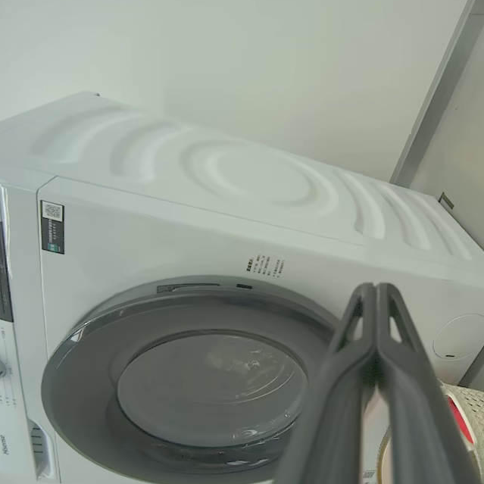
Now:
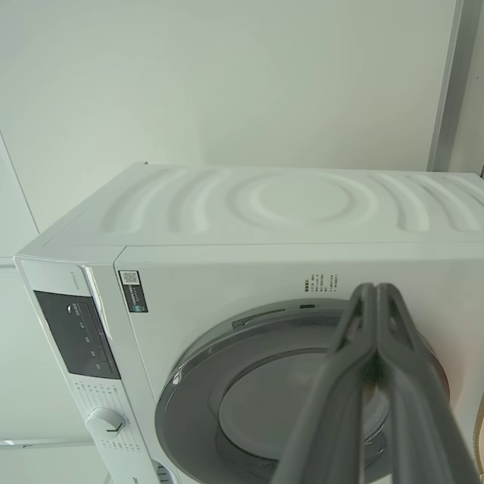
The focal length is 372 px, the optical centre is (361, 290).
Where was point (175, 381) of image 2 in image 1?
[75, 337]
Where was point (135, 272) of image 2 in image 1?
[61, 206]
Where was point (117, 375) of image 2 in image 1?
[10, 317]
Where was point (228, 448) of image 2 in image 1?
[121, 421]
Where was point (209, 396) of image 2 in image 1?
[113, 360]
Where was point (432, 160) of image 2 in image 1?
[396, 174]
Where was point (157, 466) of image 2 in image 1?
[32, 426]
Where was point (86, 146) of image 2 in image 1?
[32, 59]
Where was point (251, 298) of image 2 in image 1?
[185, 264]
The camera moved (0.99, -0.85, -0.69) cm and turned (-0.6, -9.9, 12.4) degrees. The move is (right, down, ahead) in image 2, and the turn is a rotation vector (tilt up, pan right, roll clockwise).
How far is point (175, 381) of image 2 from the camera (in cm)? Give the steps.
Match in image 1: (75, 337)
Lens distortion: small
Corrected for the turn = (75, 337) rotated by (0.6, 9.9, -12.4) degrees = (180, 376)
Parallax in x = 180 - 175 = 5 px, too small to triangulate
Depth by eye ≈ 51.2 cm
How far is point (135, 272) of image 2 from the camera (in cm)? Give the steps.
Match in image 1: (61, 206)
Lens distortion: too large to triangulate
Depth by eye ≈ 47.1 cm
